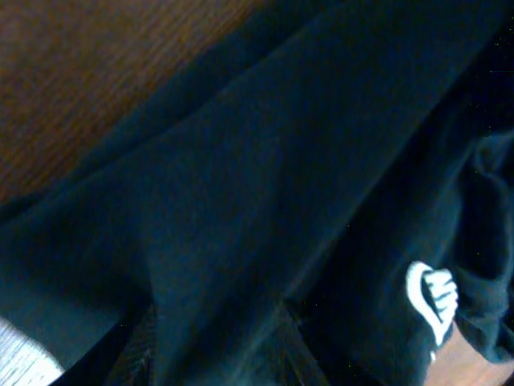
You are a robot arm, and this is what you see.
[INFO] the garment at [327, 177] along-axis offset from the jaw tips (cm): 3.4
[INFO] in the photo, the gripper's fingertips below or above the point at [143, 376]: above
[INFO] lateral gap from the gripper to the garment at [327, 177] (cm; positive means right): +3.6
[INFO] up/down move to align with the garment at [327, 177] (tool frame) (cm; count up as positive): +2.7
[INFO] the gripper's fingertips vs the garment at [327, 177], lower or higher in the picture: lower
